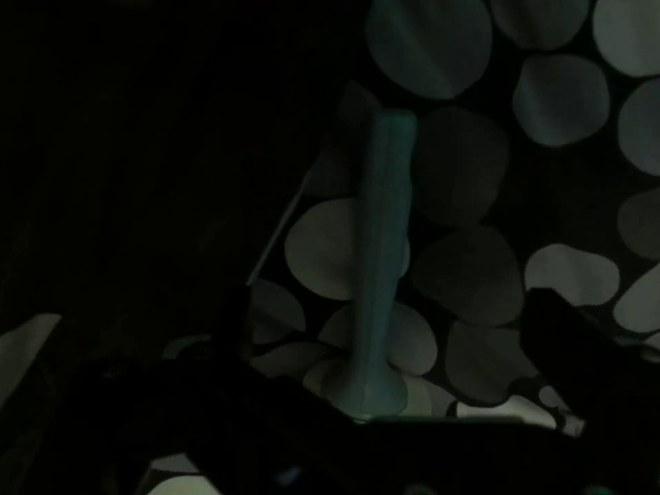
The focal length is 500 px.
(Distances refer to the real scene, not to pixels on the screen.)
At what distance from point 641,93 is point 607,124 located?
0.02m

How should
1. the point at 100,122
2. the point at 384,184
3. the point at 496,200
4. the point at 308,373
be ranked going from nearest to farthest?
the point at 100,122 < the point at 384,184 < the point at 496,200 < the point at 308,373

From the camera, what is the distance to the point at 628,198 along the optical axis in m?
0.24

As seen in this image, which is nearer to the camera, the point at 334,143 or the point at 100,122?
the point at 100,122

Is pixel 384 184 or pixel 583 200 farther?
pixel 583 200

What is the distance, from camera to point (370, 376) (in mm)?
249

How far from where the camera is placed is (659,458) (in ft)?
0.27

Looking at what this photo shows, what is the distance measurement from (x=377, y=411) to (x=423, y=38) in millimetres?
174

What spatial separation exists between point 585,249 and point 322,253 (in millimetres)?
124

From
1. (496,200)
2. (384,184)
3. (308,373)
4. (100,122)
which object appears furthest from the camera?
(308,373)

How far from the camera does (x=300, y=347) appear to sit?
0.25 meters

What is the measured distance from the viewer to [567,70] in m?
0.21

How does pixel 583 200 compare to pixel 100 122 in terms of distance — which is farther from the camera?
pixel 583 200

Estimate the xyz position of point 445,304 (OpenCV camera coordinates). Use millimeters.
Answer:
(55, 28, 248)

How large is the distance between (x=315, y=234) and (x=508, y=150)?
0.294 feet

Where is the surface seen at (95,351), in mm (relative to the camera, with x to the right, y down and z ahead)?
(-91, 40, 188)

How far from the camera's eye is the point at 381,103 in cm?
20.7

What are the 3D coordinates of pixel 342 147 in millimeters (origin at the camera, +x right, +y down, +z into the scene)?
(5, -41, 209)

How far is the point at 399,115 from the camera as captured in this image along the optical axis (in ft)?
0.64

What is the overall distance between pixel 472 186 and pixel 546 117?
40 millimetres

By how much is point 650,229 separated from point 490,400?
11.3 centimetres

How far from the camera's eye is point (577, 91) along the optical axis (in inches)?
8.47

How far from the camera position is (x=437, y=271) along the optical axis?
239mm
